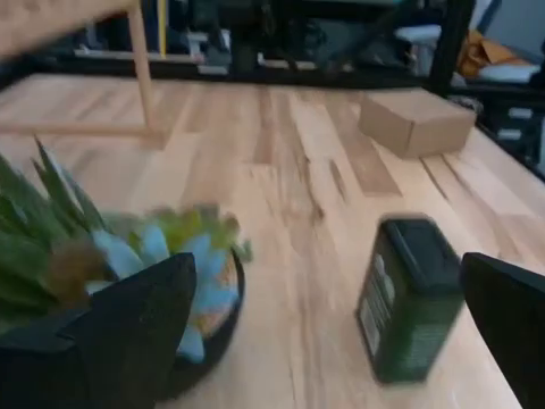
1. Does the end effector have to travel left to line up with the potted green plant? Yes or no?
Yes
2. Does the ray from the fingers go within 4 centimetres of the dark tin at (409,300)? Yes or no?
No
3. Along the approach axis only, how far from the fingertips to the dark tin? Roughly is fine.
6 centimetres
